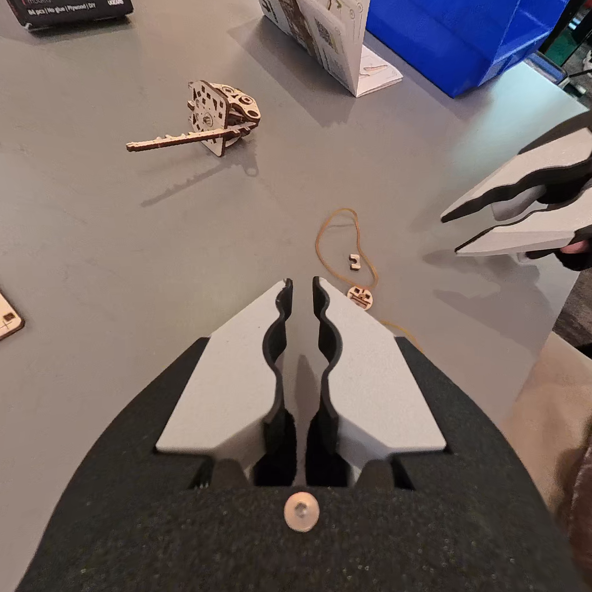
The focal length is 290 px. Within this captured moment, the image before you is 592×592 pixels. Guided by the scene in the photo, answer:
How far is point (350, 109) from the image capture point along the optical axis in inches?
12.82

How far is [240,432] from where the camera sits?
0.214 feet

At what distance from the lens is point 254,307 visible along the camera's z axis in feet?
0.368

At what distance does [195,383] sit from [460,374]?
203mm

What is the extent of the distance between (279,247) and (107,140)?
161 mm

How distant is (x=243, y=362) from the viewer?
0.281 feet

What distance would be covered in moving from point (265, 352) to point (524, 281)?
0.939 ft

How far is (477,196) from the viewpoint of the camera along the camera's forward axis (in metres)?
0.210

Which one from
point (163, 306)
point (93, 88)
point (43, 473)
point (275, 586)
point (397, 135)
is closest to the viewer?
point (275, 586)

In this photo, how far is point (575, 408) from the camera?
0.811ft

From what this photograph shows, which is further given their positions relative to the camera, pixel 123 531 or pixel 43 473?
pixel 43 473

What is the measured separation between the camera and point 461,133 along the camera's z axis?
0.350 meters

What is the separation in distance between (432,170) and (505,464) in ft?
1.046

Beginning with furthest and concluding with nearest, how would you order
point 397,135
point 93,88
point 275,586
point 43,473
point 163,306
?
point 397,135 → point 93,88 → point 163,306 → point 43,473 → point 275,586

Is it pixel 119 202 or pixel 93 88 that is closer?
pixel 119 202

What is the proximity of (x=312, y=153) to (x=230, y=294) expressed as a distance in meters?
0.168

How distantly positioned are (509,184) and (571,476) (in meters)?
0.238

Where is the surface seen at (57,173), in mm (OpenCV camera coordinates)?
(-170, -86, 218)

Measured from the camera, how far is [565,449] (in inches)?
8.94

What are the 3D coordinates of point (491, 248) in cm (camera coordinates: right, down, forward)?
(13.7, -3.3, 19.9)

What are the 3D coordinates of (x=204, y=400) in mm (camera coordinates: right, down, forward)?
(-24, 27, 74)

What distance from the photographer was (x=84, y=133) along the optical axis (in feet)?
0.783

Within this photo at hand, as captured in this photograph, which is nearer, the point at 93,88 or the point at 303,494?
the point at 303,494
